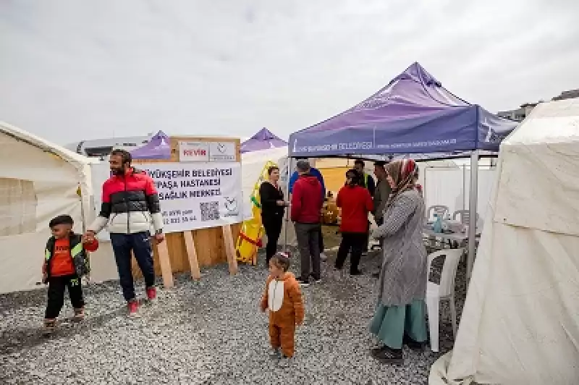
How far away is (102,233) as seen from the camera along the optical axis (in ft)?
16.9

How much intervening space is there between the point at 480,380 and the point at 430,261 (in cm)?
102

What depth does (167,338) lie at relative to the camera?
3623mm

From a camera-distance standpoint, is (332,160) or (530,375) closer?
(530,375)

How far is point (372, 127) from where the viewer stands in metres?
4.52

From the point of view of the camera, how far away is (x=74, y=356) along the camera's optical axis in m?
3.29

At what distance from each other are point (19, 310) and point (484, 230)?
5205 millimetres

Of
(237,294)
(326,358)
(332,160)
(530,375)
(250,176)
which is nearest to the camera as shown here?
(530,375)

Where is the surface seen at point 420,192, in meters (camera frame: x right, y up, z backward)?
(1.14, 0.00, -3.10)

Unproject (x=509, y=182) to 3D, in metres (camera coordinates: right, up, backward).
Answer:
(1.63, 0.07, -2.64)

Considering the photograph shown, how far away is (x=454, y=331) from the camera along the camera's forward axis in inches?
135

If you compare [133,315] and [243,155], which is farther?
[243,155]

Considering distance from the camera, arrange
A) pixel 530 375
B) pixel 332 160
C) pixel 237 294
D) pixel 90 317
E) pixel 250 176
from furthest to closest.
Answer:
pixel 332 160, pixel 250 176, pixel 237 294, pixel 90 317, pixel 530 375

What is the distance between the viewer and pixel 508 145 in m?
2.64

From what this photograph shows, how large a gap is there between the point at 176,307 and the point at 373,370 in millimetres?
2530

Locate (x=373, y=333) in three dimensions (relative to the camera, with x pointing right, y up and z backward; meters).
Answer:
(0.85, -1.42, -3.56)

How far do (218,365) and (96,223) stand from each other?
7.14ft

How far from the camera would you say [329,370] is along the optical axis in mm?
2994

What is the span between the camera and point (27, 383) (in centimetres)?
287

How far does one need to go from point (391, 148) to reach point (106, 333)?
3.75 m

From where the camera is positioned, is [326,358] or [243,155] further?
[243,155]

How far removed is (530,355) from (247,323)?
2.62 meters

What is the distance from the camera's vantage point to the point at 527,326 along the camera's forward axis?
8.30 ft
